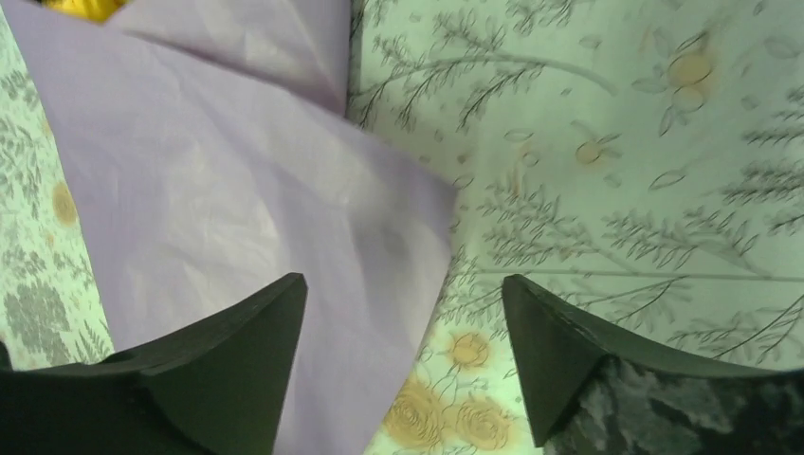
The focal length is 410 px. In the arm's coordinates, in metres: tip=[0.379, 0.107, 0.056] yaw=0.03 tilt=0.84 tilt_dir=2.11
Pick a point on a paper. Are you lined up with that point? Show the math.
Paper: at (232, 189)
Going straight down, the gripper lands at: (458, 253)
Error right in the image ≈ -0.118 m
Error up in the image ≈ 0.031 m
Image right, in the arm's axes = (cos(yaw), sin(yaw)) = (cos(0.03), sin(0.03)) = (1.000, 0.030)
Image up, in the arm's axes = (-sin(yaw), cos(yaw)) = (-0.030, 1.000)
Move = error right × image right + error up × image up = -0.118 × (1.000, 0.030) + 0.031 × (-0.030, 1.000) = (-0.119, 0.027) m
Target = tip + move = (0.379, 0.107) + (-0.119, 0.027) = (0.260, 0.134) m
Length of the move = √((-0.119)² + 0.027²) = 0.122 m
Lined up (within 0.02 m)? 0.122 ≥ 0.02, so no
